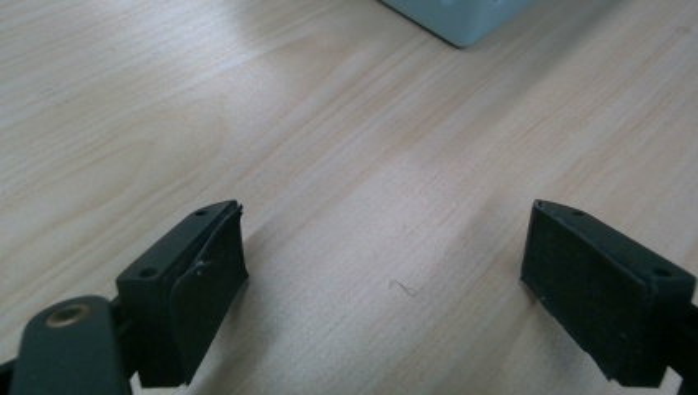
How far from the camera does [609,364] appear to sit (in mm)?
67

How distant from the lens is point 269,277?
0.363ft

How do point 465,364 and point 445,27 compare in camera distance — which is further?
point 445,27

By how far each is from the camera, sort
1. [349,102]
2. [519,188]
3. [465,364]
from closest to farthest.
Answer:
[465,364], [519,188], [349,102]

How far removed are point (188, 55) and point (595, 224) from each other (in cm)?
16.2

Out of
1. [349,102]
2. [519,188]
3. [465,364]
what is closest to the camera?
[465,364]

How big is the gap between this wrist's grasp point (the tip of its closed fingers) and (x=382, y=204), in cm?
1.0

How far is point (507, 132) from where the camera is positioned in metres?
0.14

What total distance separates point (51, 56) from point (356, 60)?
13.4cm

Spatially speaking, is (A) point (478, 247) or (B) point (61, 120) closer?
(A) point (478, 247)

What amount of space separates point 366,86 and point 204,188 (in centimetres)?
7.5

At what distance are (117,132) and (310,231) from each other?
0.09 m

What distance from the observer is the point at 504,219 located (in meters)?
0.12

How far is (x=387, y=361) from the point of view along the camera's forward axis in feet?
0.33

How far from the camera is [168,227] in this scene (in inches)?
4.64

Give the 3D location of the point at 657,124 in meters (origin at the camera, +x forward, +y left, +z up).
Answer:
(0.133, -0.115, 0.028)

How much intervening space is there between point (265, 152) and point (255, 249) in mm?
38

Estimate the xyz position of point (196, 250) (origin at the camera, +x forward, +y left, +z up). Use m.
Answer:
(0.070, 0.030, -0.011)

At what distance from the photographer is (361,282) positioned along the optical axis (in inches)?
4.32

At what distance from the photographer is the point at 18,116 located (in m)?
0.14

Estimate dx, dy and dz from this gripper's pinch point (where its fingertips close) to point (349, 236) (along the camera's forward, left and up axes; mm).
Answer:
(3, 9, -5)

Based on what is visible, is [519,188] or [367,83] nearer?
[519,188]

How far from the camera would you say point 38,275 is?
0.366ft

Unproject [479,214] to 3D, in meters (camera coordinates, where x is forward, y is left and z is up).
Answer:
(0.119, -0.044, -0.006)

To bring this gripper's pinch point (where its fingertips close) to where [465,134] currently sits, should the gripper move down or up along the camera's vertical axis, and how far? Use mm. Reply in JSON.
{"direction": "up", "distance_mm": 32}

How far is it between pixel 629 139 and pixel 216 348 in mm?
157

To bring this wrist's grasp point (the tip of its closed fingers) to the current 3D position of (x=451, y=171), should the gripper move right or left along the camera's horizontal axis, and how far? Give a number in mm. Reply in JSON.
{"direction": "right", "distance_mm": 27}
